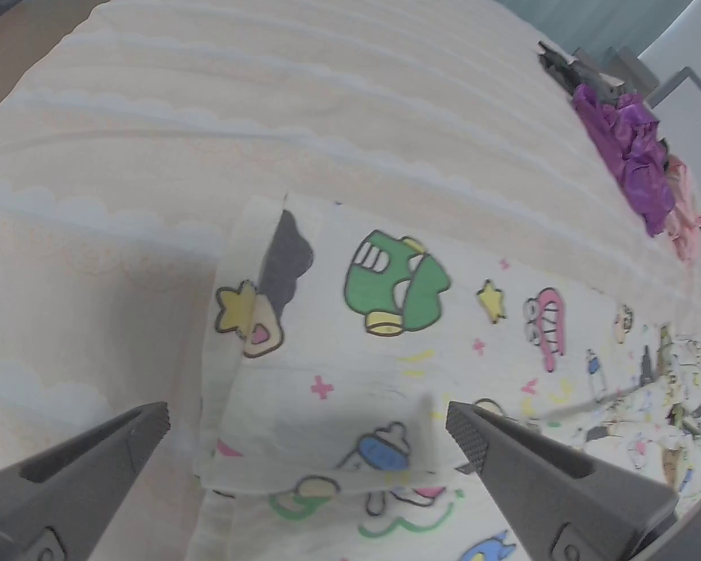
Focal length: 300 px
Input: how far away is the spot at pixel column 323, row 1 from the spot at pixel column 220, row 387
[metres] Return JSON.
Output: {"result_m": 0.376}
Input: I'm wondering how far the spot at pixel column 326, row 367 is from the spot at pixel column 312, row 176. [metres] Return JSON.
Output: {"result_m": 0.094}
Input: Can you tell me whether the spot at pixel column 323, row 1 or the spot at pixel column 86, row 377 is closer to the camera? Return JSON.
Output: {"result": "spot at pixel column 86, row 377"}
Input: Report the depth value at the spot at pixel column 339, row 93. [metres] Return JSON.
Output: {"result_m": 0.180}
